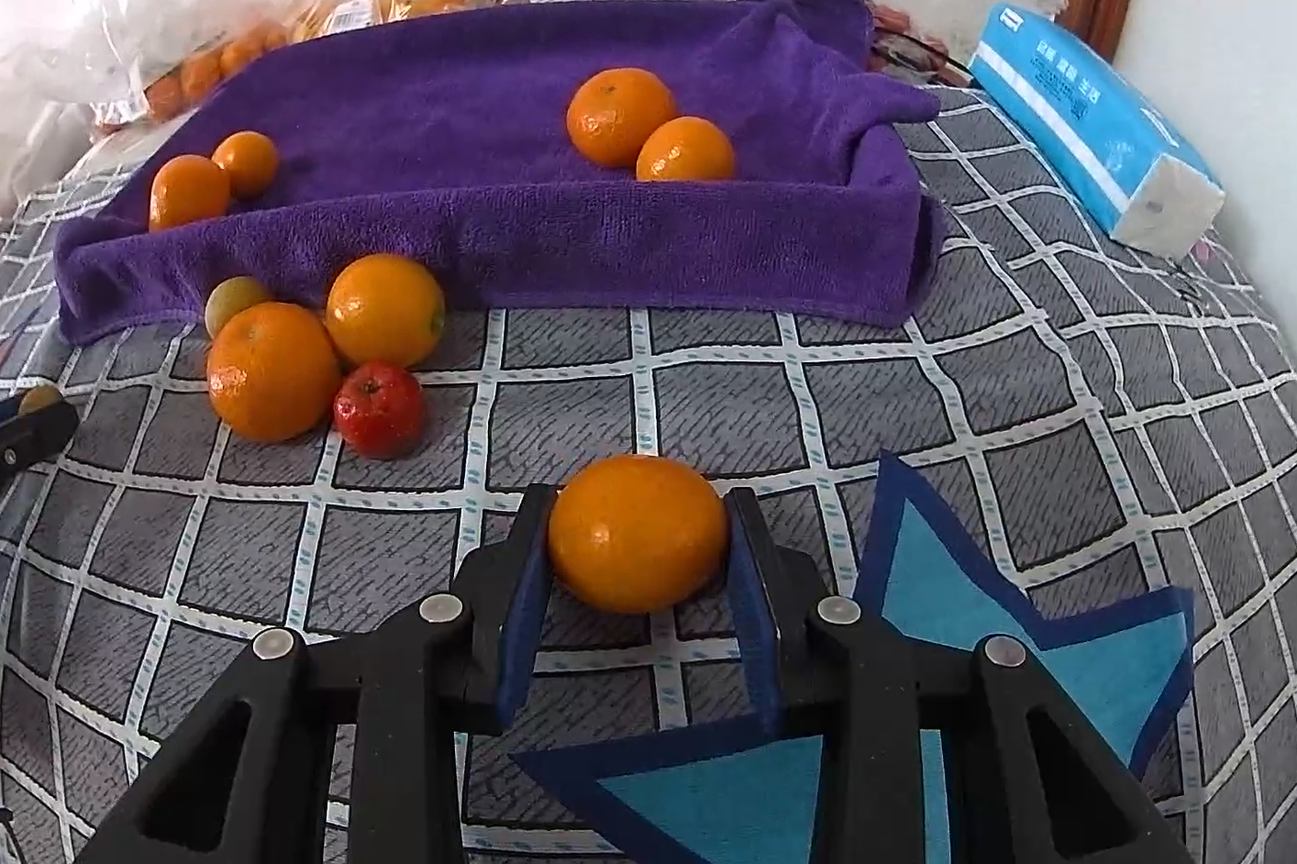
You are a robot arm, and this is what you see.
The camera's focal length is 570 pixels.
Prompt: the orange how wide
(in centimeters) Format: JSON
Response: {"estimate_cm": 3.4}

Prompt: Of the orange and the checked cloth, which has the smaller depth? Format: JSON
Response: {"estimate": "orange"}

